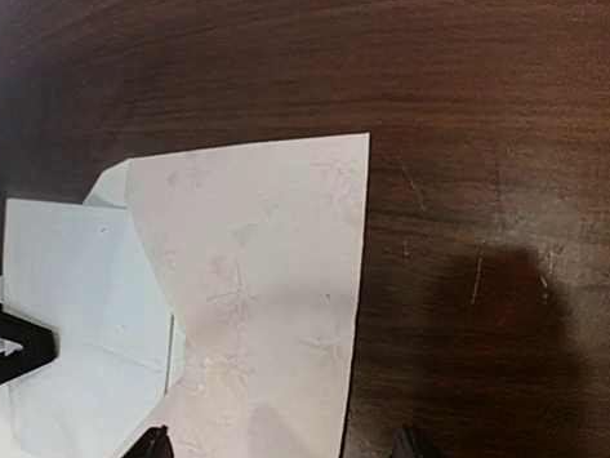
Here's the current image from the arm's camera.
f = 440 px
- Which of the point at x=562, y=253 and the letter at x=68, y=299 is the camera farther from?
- The letter at x=68, y=299.
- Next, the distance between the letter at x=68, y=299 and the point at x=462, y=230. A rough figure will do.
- About 17 cm.
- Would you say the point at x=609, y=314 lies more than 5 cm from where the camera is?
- Yes.
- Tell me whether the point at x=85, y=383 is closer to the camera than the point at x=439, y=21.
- No.
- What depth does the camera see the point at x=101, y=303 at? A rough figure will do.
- About 18 cm.
